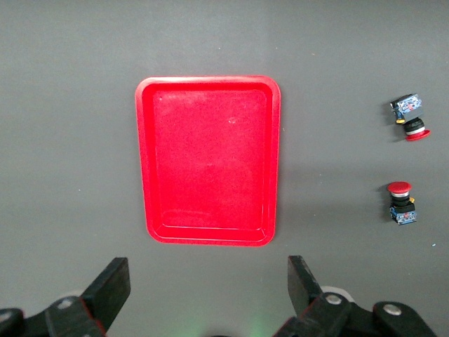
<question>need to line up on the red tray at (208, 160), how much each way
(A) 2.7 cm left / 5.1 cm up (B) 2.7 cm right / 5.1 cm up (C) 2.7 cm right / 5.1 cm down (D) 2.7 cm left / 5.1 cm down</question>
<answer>A</answer>
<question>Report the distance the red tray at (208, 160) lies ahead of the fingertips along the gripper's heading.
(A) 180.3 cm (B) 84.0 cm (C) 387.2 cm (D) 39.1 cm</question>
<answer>D</answer>
